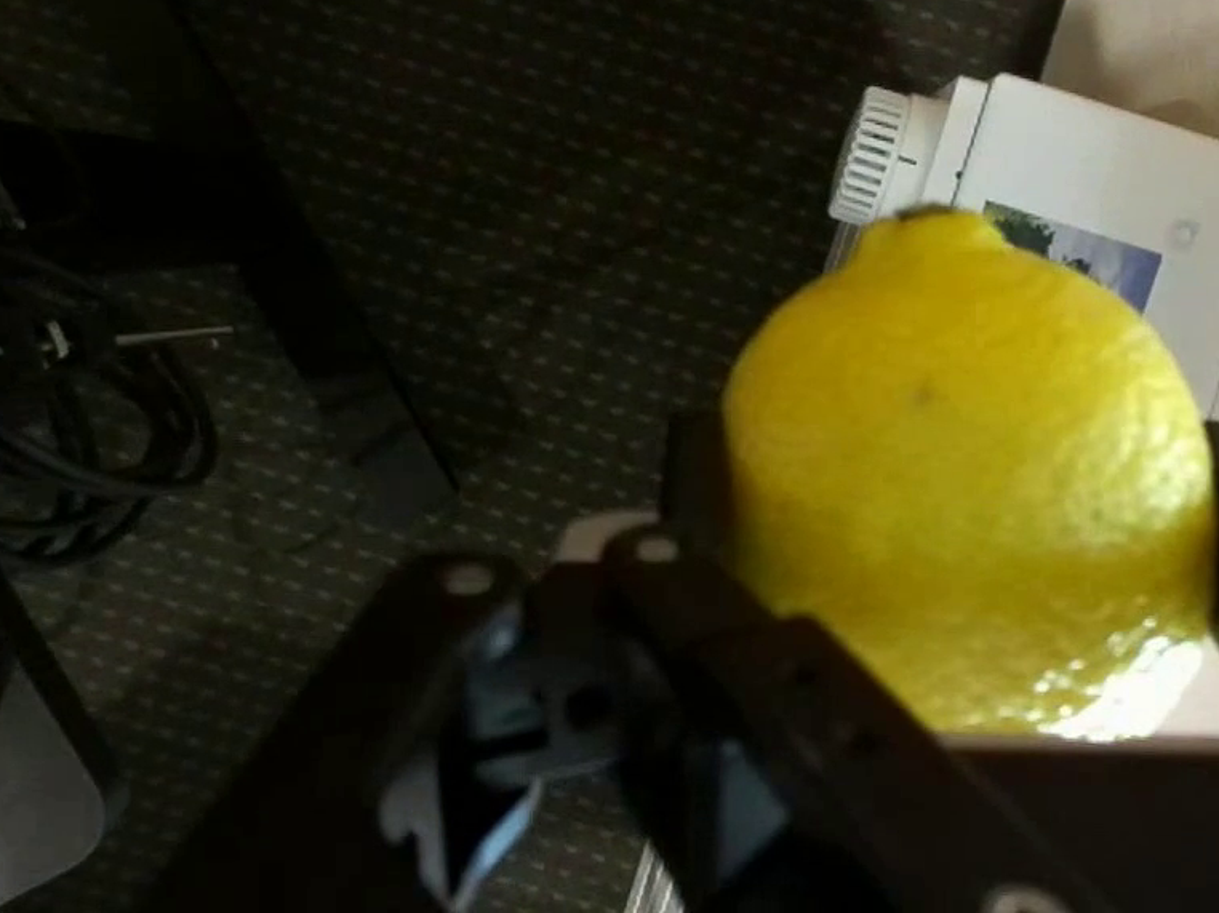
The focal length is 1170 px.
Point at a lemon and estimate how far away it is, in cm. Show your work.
Pixel: (962, 419)
Endpoints: (767, 320), (1197, 641)
Size in the image = sqrt((1197 - 767)**2 + (641 - 320)**2) = 537 px
True size ~ 6.6 cm
Depth = focal length * true size / size in the image = 1170 * 6.6 / 537 = 14.4 cm
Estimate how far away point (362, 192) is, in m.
1.10
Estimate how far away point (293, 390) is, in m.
1.12
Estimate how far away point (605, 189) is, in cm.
109.8
